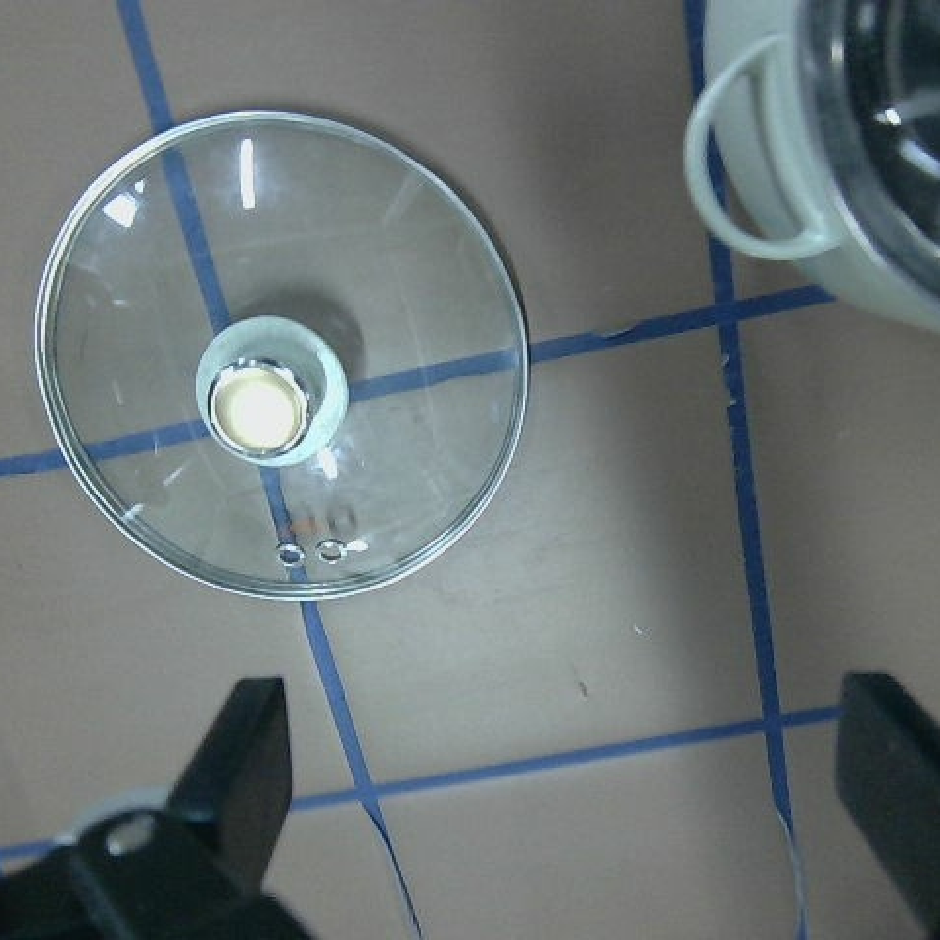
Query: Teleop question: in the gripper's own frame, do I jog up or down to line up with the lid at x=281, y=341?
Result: up
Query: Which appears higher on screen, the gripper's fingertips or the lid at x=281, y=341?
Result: the lid at x=281, y=341
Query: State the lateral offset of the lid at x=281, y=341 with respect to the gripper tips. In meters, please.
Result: 0.111 m left
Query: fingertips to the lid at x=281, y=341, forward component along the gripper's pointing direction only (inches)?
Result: 9.9 in
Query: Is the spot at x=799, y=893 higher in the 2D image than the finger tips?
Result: no
